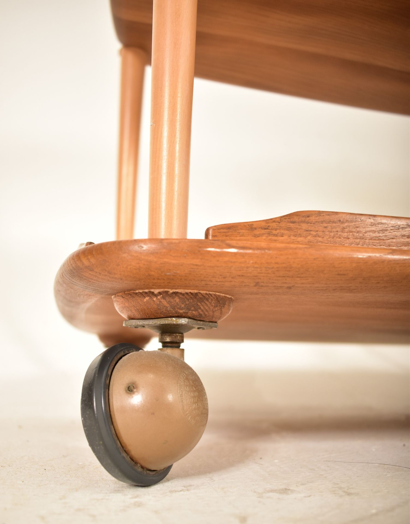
If I'm looking through this camera, how far away is the black rubber wheel rim at [104, 421] (inches)? A rough figure will do. Depth: 14 inches.
